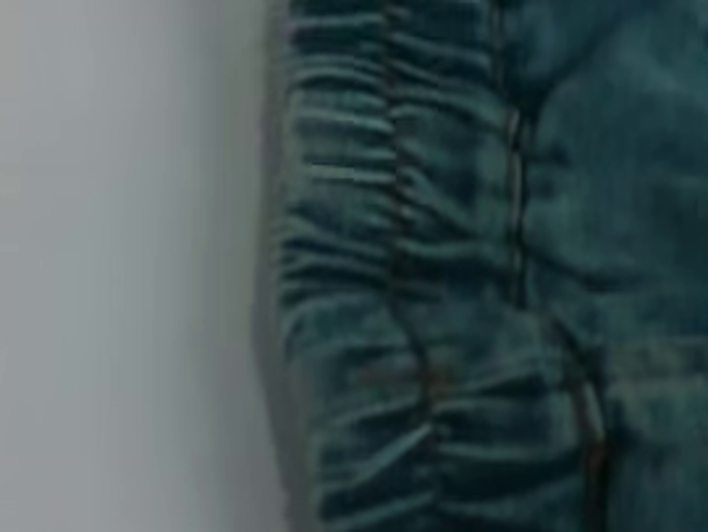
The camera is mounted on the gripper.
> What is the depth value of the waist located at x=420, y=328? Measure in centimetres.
Roughly 24.9 cm.
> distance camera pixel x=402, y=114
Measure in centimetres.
I'd estimate 27.4 cm.
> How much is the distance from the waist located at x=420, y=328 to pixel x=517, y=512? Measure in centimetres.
~3.3 cm
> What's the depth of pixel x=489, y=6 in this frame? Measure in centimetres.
Estimated at 29.1 cm.
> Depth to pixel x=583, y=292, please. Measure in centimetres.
Approximately 26.2 cm.
